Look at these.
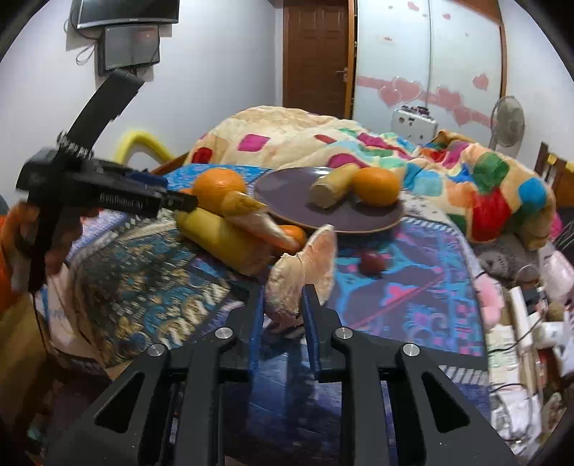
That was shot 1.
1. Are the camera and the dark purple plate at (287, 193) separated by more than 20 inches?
no
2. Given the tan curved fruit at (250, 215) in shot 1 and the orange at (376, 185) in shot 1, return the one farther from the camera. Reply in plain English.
Ranking the tan curved fruit at (250, 215) in shot 1 and the orange at (376, 185) in shot 1 by depth, the farther comes out as the orange.
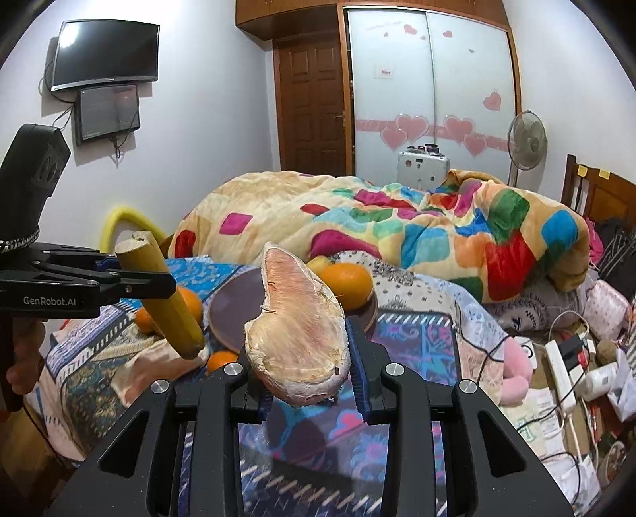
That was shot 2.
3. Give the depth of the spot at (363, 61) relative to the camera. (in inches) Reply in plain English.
The spot at (363, 61) appears at a camera distance of 58.9 inches.
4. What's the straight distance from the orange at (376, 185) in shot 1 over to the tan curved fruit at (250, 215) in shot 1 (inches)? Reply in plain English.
The orange at (376, 185) in shot 1 and the tan curved fruit at (250, 215) in shot 1 are 6.9 inches apart.
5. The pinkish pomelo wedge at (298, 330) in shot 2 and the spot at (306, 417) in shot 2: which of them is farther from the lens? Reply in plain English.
From the camera's viewpoint, the farther of the pinkish pomelo wedge at (298, 330) in shot 2 and the spot at (306, 417) in shot 2 is the spot at (306, 417) in shot 2.
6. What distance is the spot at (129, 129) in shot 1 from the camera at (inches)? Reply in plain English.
The photo places the spot at (129, 129) in shot 1 at a depth of 38.1 inches.
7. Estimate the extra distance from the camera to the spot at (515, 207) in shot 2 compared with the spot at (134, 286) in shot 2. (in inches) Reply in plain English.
How much farther the spot at (515, 207) in shot 2 is than the spot at (134, 286) in shot 2 from the camera: 12.8 inches.
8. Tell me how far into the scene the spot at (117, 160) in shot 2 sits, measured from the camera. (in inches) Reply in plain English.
The distance from the camera to the spot at (117, 160) in shot 2 is 37.3 inches.
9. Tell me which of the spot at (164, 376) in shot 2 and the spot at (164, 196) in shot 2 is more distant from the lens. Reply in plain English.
When the spot at (164, 376) in shot 2 and the spot at (164, 196) in shot 2 are compared by camera distance, the farther is the spot at (164, 196) in shot 2.
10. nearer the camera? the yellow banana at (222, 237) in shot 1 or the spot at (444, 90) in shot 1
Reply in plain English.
From the camera's viewpoint, the closer of the yellow banana at (222, 237) in shot 1 and the spot at (444, 90) in shot 1 is the yellow banana at (222, 237) in shot 1.
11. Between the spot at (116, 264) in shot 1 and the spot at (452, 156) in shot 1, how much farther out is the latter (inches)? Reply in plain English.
The spot at (452, 156) in shot 1 sits deeper in the scene than the spot at (116, 264) in shot 1, by 17.6 inches.
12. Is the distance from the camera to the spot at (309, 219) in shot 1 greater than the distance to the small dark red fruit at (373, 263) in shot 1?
yes
